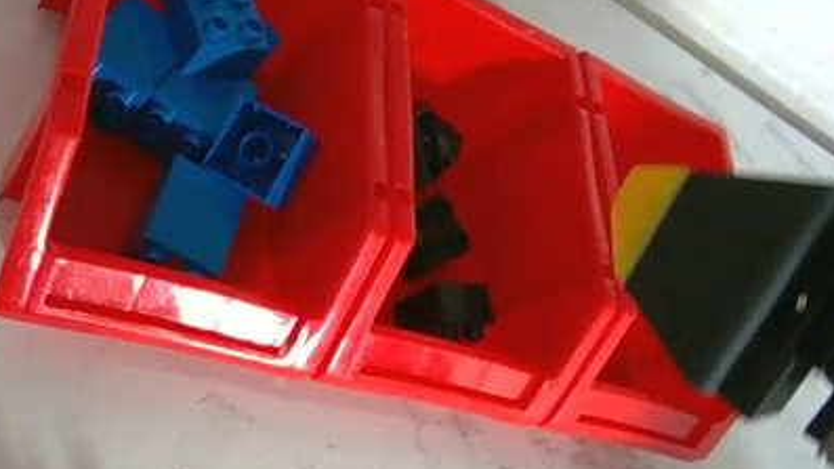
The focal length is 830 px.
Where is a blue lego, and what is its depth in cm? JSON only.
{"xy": [192, 226], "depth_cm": 30.1}
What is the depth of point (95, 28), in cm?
25.4
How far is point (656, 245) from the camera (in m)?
0.220
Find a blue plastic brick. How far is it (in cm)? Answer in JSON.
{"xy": [219, 32], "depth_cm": 30.9}
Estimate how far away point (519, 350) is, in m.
0.377
